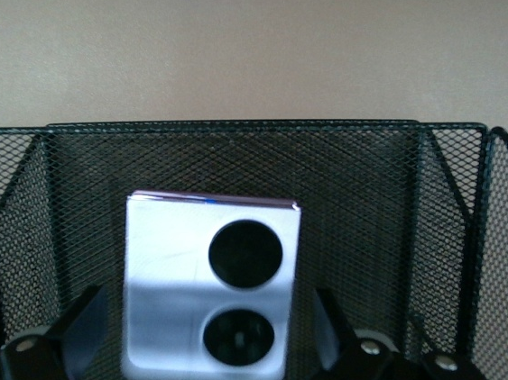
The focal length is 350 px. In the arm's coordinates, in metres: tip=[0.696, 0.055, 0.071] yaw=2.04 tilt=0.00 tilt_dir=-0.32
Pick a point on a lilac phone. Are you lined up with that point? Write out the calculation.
Lilac phone: pixel (207, 288)
Going straight down, the gripper lands at: (212, 296)
Offset right in the picture: about -0.002 m
Offset up in the picture: about 0.010 m
Picture right, in the arm's axes = (cos(yaw), sin(yaw)) = (cos(2.04), sin(2.04)) = (-0.452, 0.892)
Picture up, in the arm's axes = (-sin(yaw), cos(yaw)) = (-0.892, -0.452)
Move = offset right * picture right + offset up * picture up = -0.002 * (-0.452, 0.892) + 0.010 * (-0.892, -0.452) = (-0.008, -0.006) m
Goal = tip + move = (0.696, 0.055) + (-0.008, -0.006) = (0.688, 0.049) m
Length of the move = sqrt((-0.008)^2 + (-0.006)^2) = 0.010 m
Lined up (within 0.02 m)? 0.010 < 0.02, so yes
